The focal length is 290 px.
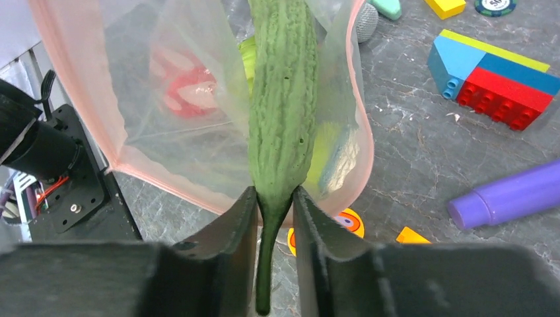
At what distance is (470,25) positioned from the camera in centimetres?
31.9

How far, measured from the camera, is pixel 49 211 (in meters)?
0.346

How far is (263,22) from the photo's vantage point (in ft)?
0.443

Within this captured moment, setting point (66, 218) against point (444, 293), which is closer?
point (444, 293)

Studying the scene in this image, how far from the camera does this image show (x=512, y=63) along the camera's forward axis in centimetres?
25.5

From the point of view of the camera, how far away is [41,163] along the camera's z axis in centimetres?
33.1

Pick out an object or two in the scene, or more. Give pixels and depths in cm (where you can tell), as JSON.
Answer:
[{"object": "red tomato", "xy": [185, 83]}, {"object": "bumpy green cucumber", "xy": [282, 111], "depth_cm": 13.2}]

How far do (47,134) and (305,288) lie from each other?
372 millimetres

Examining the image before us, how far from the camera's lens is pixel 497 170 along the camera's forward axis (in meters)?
0.251

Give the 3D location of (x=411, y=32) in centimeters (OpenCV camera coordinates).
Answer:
(15.7, -15.1, 33.6)

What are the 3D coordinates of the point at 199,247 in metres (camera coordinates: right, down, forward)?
(-0.020, 0.022, 0.071)

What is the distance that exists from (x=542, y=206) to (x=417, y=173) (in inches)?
3.53

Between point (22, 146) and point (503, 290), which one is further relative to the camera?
point (22, 146)

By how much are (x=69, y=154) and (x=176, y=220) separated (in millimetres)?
177

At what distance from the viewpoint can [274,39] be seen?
5.16 inches

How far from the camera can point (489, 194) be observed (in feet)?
0.725

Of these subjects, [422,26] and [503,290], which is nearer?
[503,290]

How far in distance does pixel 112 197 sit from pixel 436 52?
39.3 centimetres
